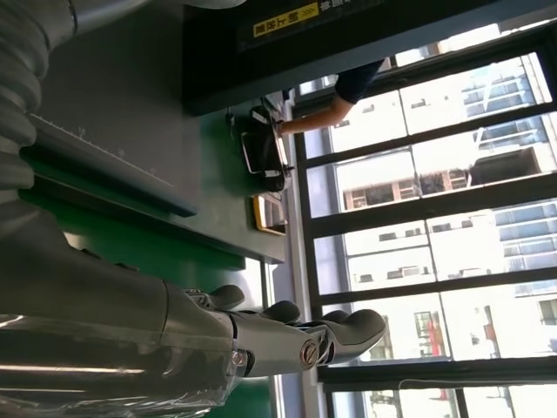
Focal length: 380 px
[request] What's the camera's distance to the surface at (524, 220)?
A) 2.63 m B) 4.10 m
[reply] A
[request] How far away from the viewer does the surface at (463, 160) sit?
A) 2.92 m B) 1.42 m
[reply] A
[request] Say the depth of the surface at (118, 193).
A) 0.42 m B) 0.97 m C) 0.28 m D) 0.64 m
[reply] A
